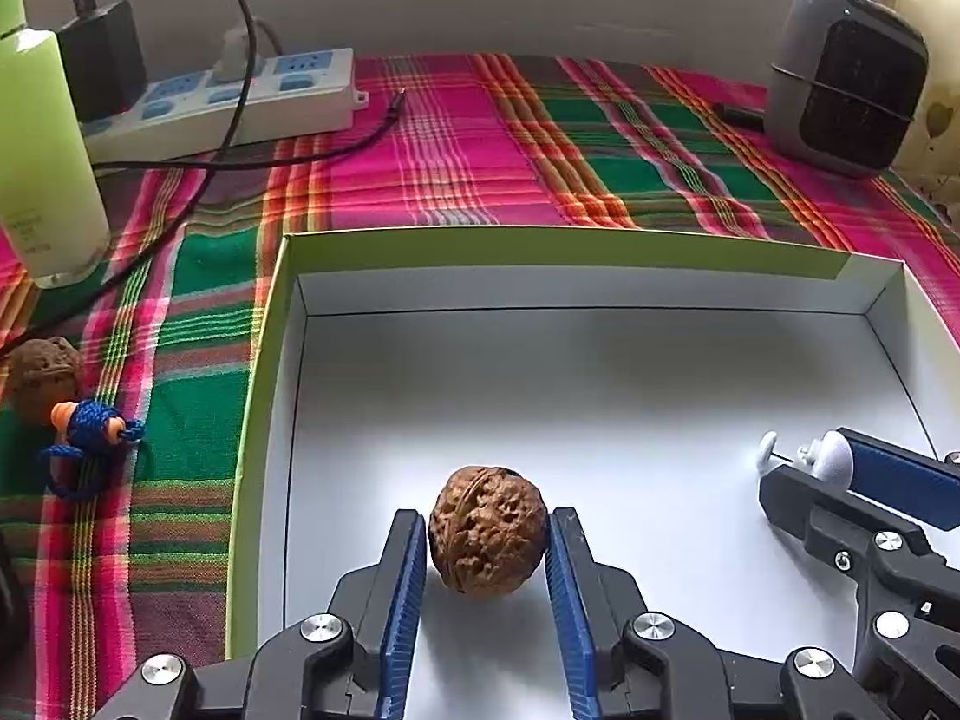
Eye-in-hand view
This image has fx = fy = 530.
[INFO] the brown walnut located at (486,533) depth: 10.8 centimeters
[INFO] width across the brown walnut located at (486,533): 2.6 centimeters
[INFO] the grey heater located at (853,69) depth value: 23.1 centimeters
[INFO] the green-rimmed box located at (264,408) camera distance: 12.1 centimeters
[INFO] the power strip located at (225,104) distance to camera: 22.7 centimeters
